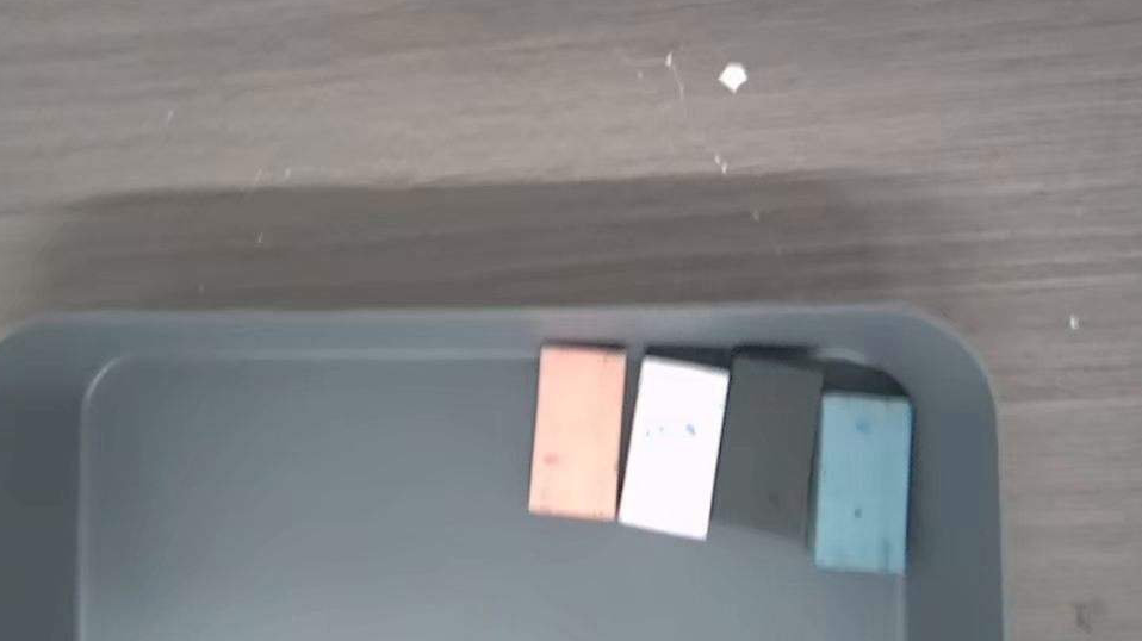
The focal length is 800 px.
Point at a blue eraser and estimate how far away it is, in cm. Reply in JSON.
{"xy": [864, 424], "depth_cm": 22.2}
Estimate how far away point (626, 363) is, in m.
0.230
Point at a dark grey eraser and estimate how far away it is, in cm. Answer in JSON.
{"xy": [769, 439], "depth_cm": 22.4}
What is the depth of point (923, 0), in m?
0.241
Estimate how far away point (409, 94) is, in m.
0.257
